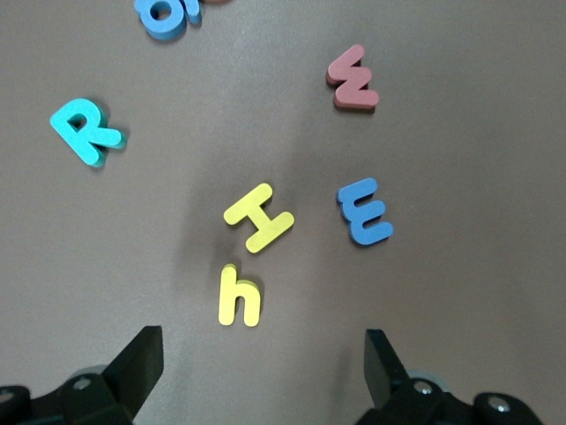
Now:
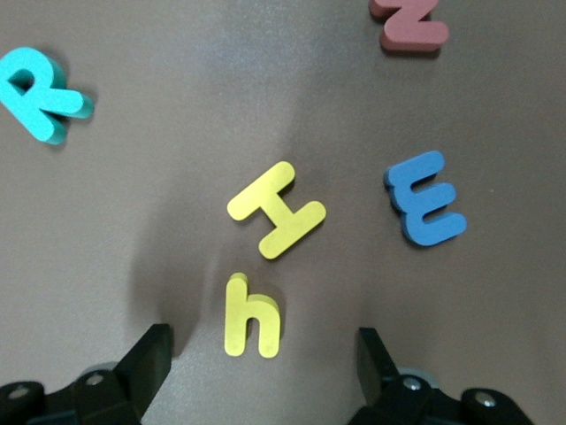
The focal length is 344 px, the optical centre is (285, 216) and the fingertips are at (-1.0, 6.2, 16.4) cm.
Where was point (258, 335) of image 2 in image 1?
[243, 309]
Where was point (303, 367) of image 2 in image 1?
[278, 333]
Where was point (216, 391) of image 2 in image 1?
[210, 354]
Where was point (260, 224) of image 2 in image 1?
[247, 227]
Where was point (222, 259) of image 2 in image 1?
[218, 253]
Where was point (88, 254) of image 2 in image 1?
[117, 249]
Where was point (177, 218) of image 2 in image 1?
[185, 222]
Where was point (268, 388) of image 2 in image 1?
[250, 350]
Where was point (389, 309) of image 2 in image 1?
[340, 292]
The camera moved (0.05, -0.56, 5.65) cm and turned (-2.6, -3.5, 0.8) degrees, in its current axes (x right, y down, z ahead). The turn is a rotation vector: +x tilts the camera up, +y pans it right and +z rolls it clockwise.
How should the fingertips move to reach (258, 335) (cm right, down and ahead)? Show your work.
Match in image 1: (243, 309)
Lens distortion: small
Corrected for the turn = (243, 309) rotated by (2.6, 3.5, -0.8) degrees = (266, 292)
Parallax in y = 292 - 335 = -43 px
Pixels from centre = 292 - 216 = 76 px
Depth = (focal length · move down - pixels from centre · move ahead) / parallax = (344 · (-0.56) - 76 · 5.65) / (-43) = (-192.64 - 429.4) / (-43) = -622.04 / (-43) = 14.5 cm
Right of the camera = (x - centre x) · depth / focal length = (258 - 285) · 14.5 / 344 = -1.1 cm
Down from the camera = (y - centre y) · depth / focal length = (335 - 216) · 14.5 / 344 = 5.0 cm
Offset = (right, down, depth) - fingertips = (-1.1, 5.0, 14.5) - (-1.0, 6.2, 16.4) = (-0.1, -1.2, -1.9) cm
Between the fingers? maybe
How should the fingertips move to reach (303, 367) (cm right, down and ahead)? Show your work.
Match in image 1: (278, 333)
Lens distortion: small
Corrected for the turn = (278, 333) rotated by (2.6, 3.5, -0.8) degrees = (300, 316)
Parallax in y = 316 - 367 = -51 px
Pixels from centre = 316 - 216 = 100 px
Depth = (focal length · move down - pixels from centre · move ahead) / parallax = (344 · (-0.56) - 100 · 5.65) / (-51) = (-192.64 - 565) / (-51) = -757.64 / (-51) = 14.9 cm
Right of the camera = (x - centre x) · depth / focal length = (303 - 285) · 14.9 / 344 = 0.8 cm
Down from the camera = (y - centre y) · depth / focal length = (367 - 216) · 14.9 / 344 = 6.5 cm
Offset = (right, down, depth) - fingertips = (0.8, 6.5, 14.9) - (-1.0, 6.2, 16.4) = (1.8, 0.3, -1.5) cm
Between the fingers? yes
